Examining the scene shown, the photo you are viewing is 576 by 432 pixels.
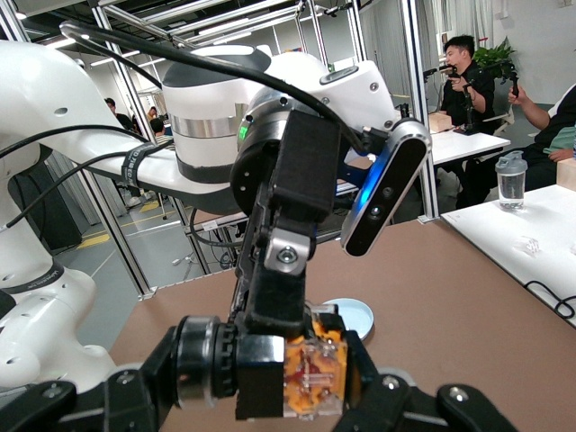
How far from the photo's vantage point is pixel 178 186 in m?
0.371

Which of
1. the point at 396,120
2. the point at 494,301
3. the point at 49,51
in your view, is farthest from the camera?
the point at 494,301

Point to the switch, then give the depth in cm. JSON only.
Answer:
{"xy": [306, 373], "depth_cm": 13.0}

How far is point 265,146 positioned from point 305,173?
0.050 m

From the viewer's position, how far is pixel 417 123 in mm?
219

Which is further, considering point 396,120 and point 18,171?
point 18,171

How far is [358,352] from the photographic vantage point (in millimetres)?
131

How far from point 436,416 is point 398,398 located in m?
0.011

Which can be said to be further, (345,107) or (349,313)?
(349,313)

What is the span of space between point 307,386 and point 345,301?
0.886 m

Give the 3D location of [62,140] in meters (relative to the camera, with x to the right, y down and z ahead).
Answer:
(-0.269, -0.091, 0.407)

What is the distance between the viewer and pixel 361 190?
239 millimetres

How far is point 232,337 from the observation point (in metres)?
0.133

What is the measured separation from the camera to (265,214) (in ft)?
0.573

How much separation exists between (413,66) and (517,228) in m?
0.630

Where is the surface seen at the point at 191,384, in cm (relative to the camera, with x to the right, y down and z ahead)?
(-3.5, 6.0, 12.4)

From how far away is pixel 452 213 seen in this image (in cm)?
131.6

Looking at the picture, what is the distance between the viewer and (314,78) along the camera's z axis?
245 mm
